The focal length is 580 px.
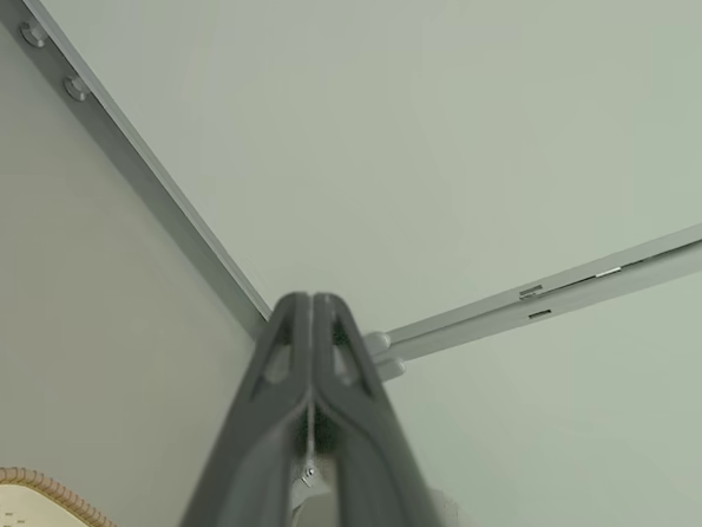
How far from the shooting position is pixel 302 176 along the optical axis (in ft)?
2.731

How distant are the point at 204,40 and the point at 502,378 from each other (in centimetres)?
73.2

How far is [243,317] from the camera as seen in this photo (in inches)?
39.77

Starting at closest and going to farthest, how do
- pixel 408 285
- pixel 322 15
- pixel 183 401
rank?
pixel 322 15 → pixel 183 401 → pixel 408 285

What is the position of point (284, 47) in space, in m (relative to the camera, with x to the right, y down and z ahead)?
(-0.081, -0.271, 0.728)

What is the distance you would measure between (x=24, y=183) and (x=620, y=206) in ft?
2.591

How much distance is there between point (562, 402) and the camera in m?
1.058

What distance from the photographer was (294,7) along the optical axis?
2.294 feet

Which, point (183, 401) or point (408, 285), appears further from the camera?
point (408, 285)

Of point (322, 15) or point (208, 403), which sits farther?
point (208, 403)

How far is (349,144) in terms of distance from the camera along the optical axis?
802mm

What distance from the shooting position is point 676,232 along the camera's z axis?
85.7cm

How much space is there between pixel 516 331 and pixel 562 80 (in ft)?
1.342

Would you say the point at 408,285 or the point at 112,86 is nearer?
the point at 112,86

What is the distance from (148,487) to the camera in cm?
68.7

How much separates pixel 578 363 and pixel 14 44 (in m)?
0.992

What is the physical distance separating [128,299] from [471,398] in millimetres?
636

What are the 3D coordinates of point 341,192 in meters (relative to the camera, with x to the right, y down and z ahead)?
(-0.012, -0.104, 0.844)

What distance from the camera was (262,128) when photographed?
791 millimetres

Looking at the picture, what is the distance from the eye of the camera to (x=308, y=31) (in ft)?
2.348

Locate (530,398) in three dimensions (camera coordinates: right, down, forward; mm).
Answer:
(322, 242, 1060)

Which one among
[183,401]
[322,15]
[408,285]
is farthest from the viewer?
[408,285]

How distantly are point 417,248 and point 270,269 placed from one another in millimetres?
234
